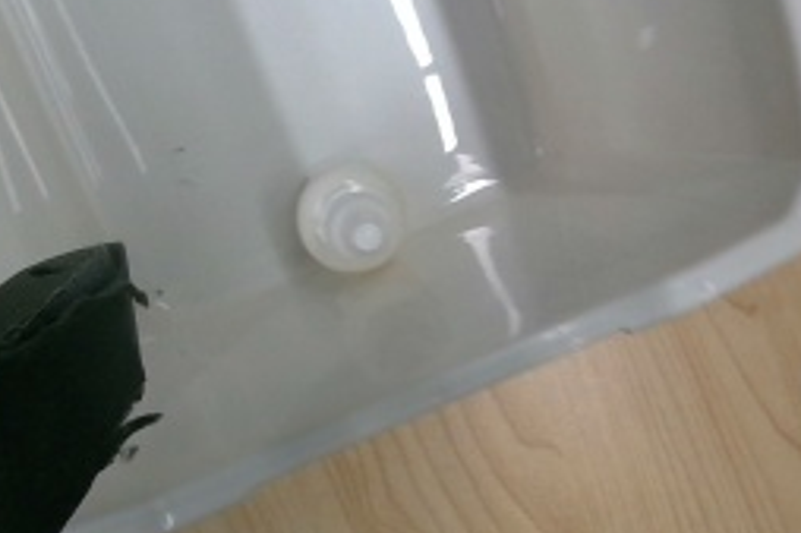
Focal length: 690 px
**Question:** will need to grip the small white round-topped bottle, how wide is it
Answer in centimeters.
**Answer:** 3.5 cm

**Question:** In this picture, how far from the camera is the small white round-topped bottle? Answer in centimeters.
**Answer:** 23.4 cm

